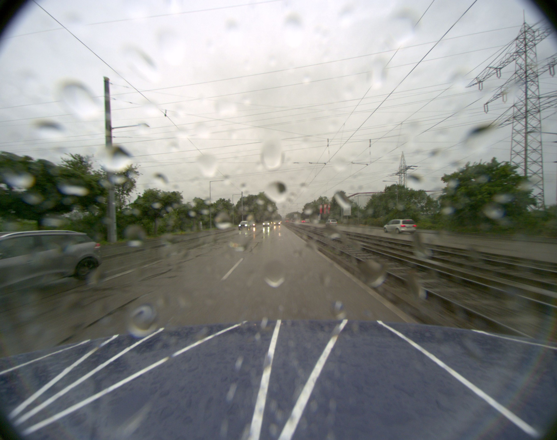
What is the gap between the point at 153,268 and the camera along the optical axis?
728 centimetres

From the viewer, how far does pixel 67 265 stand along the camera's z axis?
16.9 ft

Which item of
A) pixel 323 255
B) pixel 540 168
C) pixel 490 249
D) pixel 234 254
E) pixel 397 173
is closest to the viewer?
pixel 323 255

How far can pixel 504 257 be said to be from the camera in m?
8.34

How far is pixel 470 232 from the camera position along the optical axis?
71.4ft

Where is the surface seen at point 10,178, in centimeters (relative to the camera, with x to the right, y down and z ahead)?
(-1049, -169, 763)

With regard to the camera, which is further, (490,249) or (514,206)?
(514,206)

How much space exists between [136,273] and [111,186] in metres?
10.5

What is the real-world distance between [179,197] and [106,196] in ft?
20.7

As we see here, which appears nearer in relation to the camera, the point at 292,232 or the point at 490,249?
the point at 490,249

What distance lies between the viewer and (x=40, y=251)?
4.72 m

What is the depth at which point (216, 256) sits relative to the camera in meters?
9.49

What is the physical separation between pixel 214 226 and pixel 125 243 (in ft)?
85.4

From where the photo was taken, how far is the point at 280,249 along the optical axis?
10.9 meters

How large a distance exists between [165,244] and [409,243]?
16945mm

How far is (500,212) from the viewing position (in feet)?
65.1

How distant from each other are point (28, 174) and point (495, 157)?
36521 mm

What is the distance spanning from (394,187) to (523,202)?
33354 millimetres

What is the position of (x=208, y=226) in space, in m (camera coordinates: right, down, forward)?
(-13.21, 0.86, 36.41)

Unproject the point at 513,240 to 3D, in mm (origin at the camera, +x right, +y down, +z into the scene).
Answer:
(18338, 1393, 15324)

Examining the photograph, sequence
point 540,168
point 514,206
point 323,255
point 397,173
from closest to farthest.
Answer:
point 323,255 < point 514,206 < point 540,168 < point 397,173

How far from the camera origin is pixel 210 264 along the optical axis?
7.64m

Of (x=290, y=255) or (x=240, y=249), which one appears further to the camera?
(x=240, y=249)
